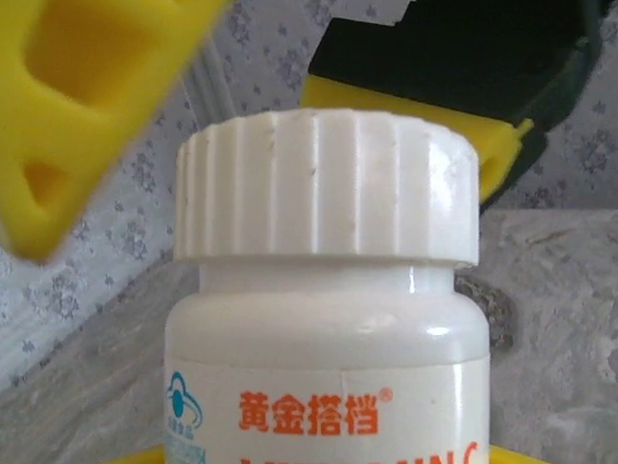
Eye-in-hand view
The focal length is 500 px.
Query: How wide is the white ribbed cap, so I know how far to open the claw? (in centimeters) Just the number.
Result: 1.5
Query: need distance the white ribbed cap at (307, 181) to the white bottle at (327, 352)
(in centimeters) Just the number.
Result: 1.7
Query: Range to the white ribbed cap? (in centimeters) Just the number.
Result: 5.0
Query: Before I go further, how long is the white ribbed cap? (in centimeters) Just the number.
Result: 3.7
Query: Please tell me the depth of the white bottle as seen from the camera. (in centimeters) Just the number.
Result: 4.9
